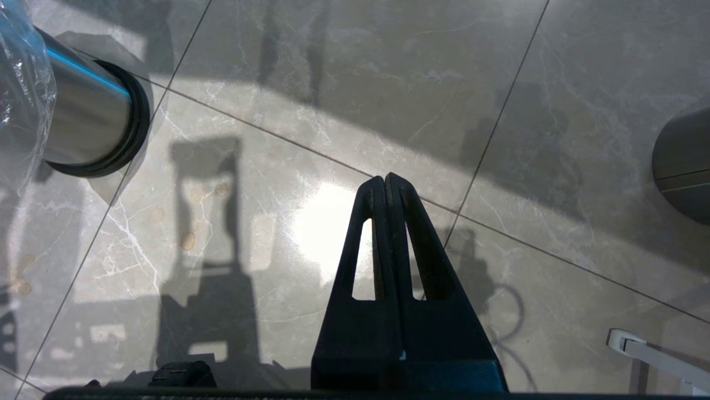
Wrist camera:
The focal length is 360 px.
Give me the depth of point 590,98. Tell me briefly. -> Looks like 62.9 cm.
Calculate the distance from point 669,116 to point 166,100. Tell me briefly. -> Somewhere around 92.2 cm.
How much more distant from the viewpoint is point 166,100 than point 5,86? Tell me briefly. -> 25.0 cm behind.
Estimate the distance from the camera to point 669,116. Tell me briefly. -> About 62.1 cm.
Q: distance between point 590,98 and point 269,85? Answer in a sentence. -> It's about 58.5 cm.
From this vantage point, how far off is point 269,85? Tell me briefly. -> Approximately 66.7 cm.
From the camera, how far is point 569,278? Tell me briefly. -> 60.7 cm.
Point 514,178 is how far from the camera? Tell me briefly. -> 62.5 cm from the camera.
